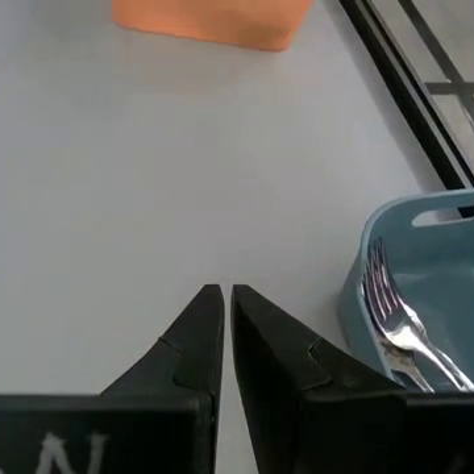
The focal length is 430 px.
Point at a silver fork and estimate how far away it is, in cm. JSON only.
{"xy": [399, 324], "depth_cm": 25.5}
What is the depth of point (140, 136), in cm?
33.5
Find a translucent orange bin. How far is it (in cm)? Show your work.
Position in the image: (253, 24)
Edge pixels: (120, 25), (299, 25)
Apparent span = 299 - 120 = 179 px
True span ≈ 16.7 cm
Depth = focal length · true span / apparent span = 430 · 16.7 / 179 = 40.1 cm
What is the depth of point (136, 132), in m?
0.337
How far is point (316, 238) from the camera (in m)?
0.301
